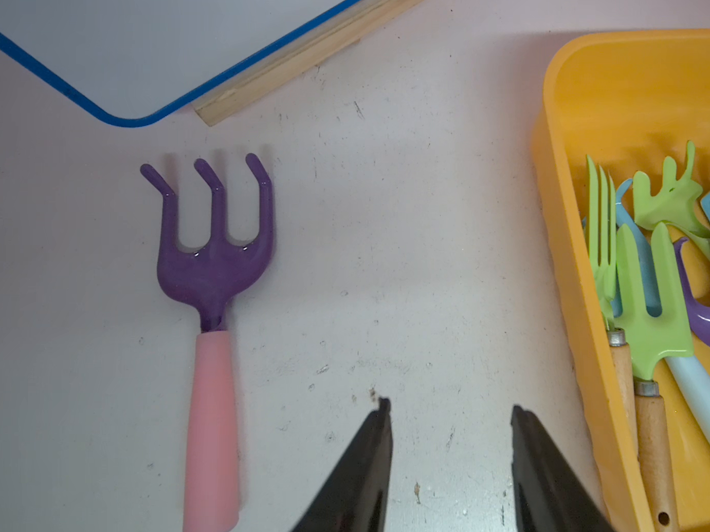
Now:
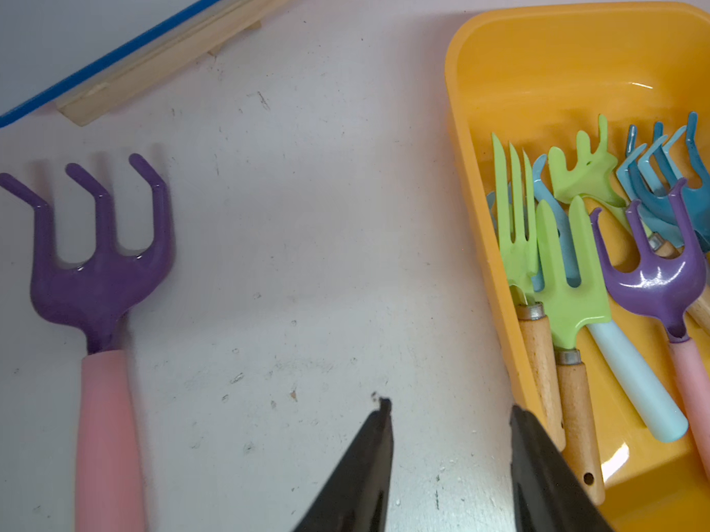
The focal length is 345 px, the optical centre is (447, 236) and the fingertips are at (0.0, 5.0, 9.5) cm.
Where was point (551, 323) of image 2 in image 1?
[632, 351]
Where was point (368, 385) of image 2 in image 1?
[442, 392]
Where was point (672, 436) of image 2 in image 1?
out of view
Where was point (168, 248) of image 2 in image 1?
[270, 242]
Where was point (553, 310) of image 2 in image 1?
[633, 339]
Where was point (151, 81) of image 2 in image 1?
[270, 88]
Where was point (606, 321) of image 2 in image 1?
[687, 355]
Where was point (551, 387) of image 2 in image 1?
[630, 417]
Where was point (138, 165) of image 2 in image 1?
[251, 164]
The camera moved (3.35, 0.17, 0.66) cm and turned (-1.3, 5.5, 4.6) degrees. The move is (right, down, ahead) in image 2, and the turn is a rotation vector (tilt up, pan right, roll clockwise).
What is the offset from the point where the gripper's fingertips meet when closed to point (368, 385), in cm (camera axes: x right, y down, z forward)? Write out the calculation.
Same point in image 1: (442, 392)
Lens distortion: small
Corrected for the turn = (442, 392) rotated by (1.3, -5.5, -4.6) degrees = (421, 385)
Shift in x = 421 - 368 = 53 px
Pixels from centre = 421 - 447 = -26 px
Depth = (focal length * move right - pixels from centre * move ahead) / shift = (345 * 3.35 - (-26) * 0.66) / 53 = (1155.75 - (-17.16)) / 53 = 1172.91 / 53 = 22.1 cm
Right of the camera ~ -5.1 cm
Down from the camera ~ 9.0 cm
Offset = (right, down, depth) - fingertips = (-5.1, 9.0, 22.1) - (0.0, 5.0, 9.5) = (-5.1, 4.0, 12.6) cm
Is that point where the fingertips would close? no
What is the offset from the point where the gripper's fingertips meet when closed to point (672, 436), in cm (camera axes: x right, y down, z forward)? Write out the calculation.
Same point in image 1: out of view, so can't triangulate
Depth ~ 23.2 cm
Right of the camera ~ 15.1 cm
Down from the camera ~ 12.7 cm
Offset = (right, down, depth) - fingertips = (15.1, 12.7, 23.2) - (0.0, 5.0, 9.5) = (15.1, 7.7, 13.7) cm
Is that point where the fingertips would close? no
